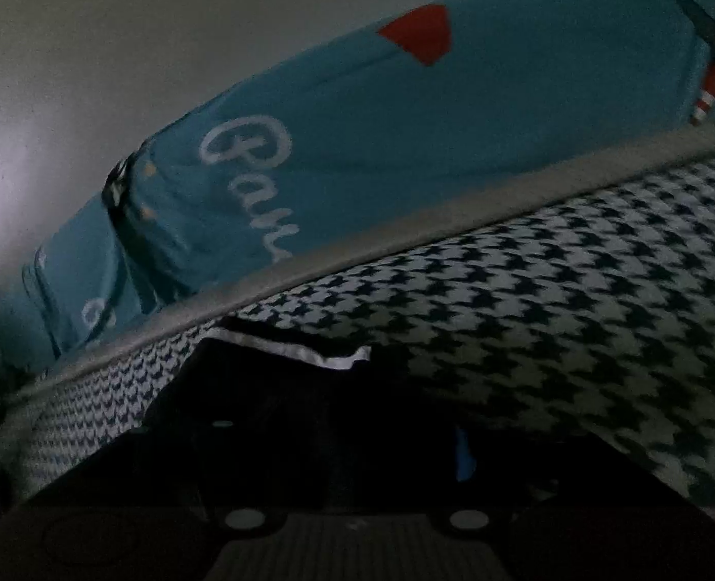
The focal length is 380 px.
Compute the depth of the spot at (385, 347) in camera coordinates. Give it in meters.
about 0.208 m
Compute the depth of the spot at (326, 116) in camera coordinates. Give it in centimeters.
about 27.9 cm
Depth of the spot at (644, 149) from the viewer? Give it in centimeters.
about 21.7 cm
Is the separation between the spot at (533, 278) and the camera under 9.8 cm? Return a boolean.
false
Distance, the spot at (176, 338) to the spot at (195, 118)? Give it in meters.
about 0.210 m
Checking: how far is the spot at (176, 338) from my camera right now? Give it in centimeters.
about 34.0 cm
